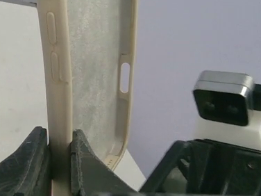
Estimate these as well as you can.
Question: Which is farther away in this picture, the case at (91, 34) or the spot at (152, 147)? Tell me briefly.
Answer: The spot at (152, 147) is the farther one.

Question: Tell me which of the spot at (181, 106) and the spot at (64, 98) is more distant from the lens. Tell me briefly.
Answer: That's the spot at (181, 106).

Question: Distance of the spot at (123, 122) from the lens? In inches, please. Tell me briefly.
Answer: Depth: 7.5 in.

Question: Need depth of the spot at (23, 87) from the camera. In inches, please. Tell me briefly.
Answer: That's 23.8 in.

Question: Depth of the spot at (257, 24) from the viewer? In inches, please. Tell me briefly.
Answer: Roughly 29.2 in from the viewpoint.

Question: what depth is the spot at (241, 8) at
In inches, please. Tell me briefly.
Answer: I'd estimate 29.4 in.

Question: What's the length of the vector from the case at (91, 34) to the spot at (181, 106)? In inches, please. Tell me briefly.
Answer: Somewhere around 26.9 in.

